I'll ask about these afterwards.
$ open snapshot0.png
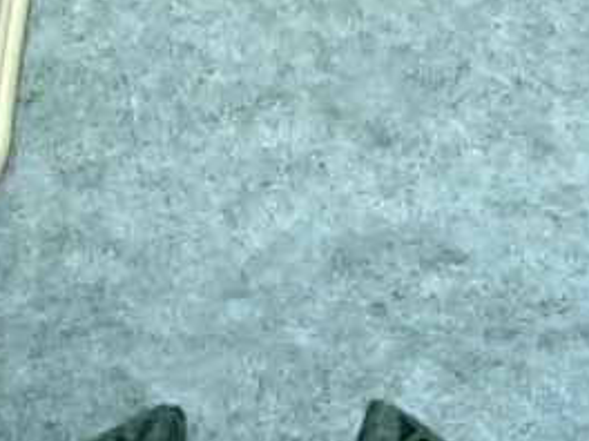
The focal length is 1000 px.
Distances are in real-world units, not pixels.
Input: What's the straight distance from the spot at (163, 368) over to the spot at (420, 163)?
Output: 6.8 centimeters
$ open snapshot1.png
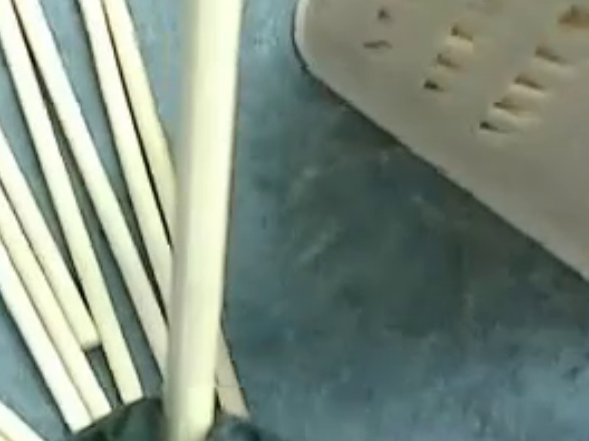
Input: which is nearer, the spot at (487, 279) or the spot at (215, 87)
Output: the spot at (215, 87)
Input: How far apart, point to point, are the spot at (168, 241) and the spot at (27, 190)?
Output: 3.8 centimeters
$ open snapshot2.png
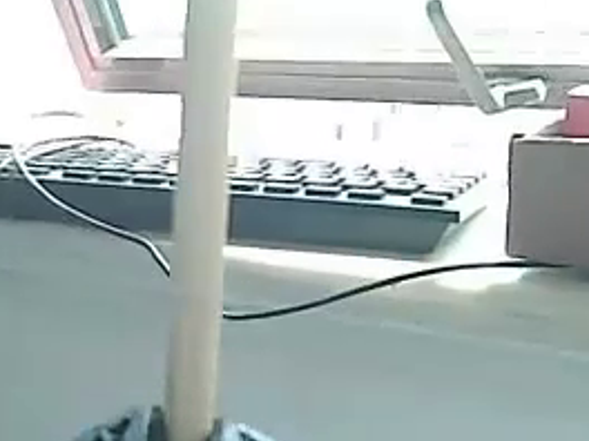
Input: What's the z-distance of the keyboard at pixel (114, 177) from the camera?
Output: 49.1 centimeters
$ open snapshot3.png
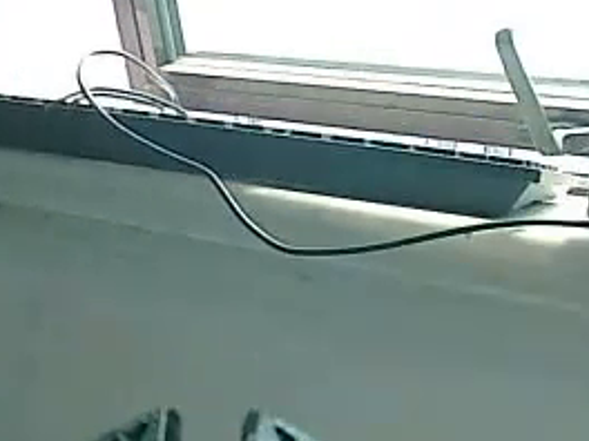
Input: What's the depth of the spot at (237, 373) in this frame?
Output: 49.3 centimeters
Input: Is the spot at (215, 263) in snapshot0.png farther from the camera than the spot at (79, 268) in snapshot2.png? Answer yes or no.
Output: no
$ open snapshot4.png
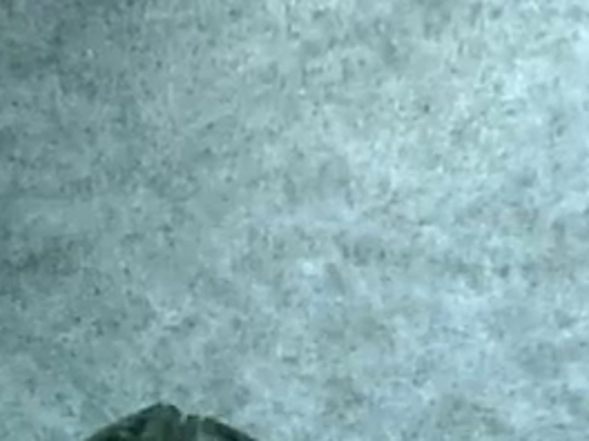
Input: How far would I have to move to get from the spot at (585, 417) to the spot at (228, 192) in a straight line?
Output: 6.3 centimeters
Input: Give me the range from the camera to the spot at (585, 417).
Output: 14.4 centimeters
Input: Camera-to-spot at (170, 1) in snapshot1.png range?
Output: 26.6 centimeters
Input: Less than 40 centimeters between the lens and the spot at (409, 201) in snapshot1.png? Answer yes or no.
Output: yes
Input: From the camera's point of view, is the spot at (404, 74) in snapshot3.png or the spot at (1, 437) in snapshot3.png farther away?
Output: the spot at (404, 74) in snapshot3.png
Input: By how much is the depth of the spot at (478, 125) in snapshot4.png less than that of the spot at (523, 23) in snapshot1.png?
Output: 2.4 centimeters
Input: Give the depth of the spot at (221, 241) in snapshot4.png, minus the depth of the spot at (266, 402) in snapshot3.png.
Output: -32.7 centimeters
